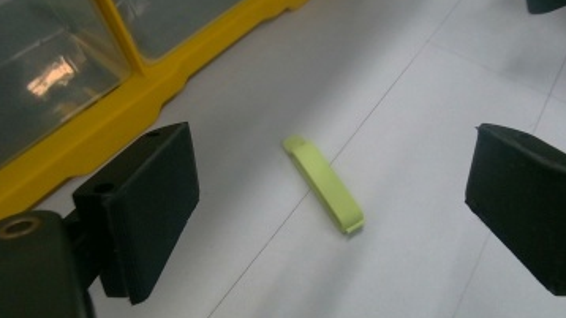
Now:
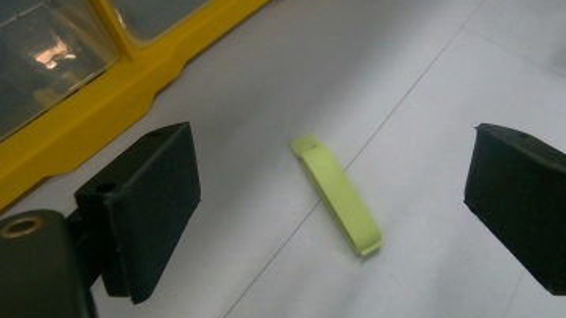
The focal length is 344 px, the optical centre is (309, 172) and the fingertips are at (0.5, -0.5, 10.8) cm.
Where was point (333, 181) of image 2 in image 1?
[320, 172]
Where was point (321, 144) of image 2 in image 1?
[309, 142]
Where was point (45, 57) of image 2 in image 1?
[65, 75]
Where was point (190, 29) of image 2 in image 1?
[192, 48]
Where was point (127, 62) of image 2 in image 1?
[138, 77]
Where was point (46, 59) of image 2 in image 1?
[66, 77]
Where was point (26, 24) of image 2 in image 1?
[48, 48]
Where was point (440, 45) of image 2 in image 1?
[409, 57]
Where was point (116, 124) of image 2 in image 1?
[128, 131]
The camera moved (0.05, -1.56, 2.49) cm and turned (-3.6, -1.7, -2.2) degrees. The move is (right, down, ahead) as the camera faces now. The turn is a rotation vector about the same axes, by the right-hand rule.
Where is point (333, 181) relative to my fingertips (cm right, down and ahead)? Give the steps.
Same point in image 1: (320, 172)
Lens distortion: small
With the camera's turn undone = (320, 172) rotated by (3.6, 1.7, 2.2) degrees = (331, 151)
Shift in y = 151 - 181 = -30 px
Pixels from centre = 151 - 172 = -21 px
Depth = (focal length * move down - pixels from centre * move ahead) / shift = (344 * (-1.56) - (-21) * 2.49) / (-30) = (-536.64 - (-52.29)) / (-30) = -484.35 / (-30) = 16.1 cm
Right of the camera = (x - centre x) * depth / focal length = (333 - 309) * 16.1 / 344 = 1.1 cm
Down from the camera = (y - centre y) * depth / focal length = (181 - 172) * 16.1 / 344 = 0.4 cm
From the fingertips = (right, down, depth) - fingertips = (1.1, 0.4, 16.1) - (0.5, -0.5, 10.8) = (0.6, 0.9, 5.3) cm
Between the fingers? no
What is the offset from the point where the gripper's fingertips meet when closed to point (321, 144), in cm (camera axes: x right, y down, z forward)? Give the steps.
Same point in image 1: (309, 142)
Lens distortion: small
With the camera's turn undone = (309, 142) rotated by (3.6, 1.7, 2.2) degrees = (321, 120)
Shift in y = 120 - 144 = -24 px
Pixels from centre = 120 - 172 = -52 px
Depth = (focal length * move down - pixels from centre * move ahead) / shift = (344 * (-1.56) - (-52) * 2.49) / (-24) = (-536.64 - (-129.48)) / (-24) = -407.16 / (-24) = 17.0 cm
Right of the camera = (x - centre x) * depth / focal length = (321 - 309) * 17.0 / 344 = 0.6 cm
Down from the camera = (y - centre y) * depth / focal length = (144 - 172) * 17.0 / 344 = -1.4 cm
From the fingertips = (right, down, depth) - fingertips = (0.6, -1.4, 17.0) - (0.5, -0.5, 10.8) = (0.1, -0.9, 6.2) cm
Between the fingers? no
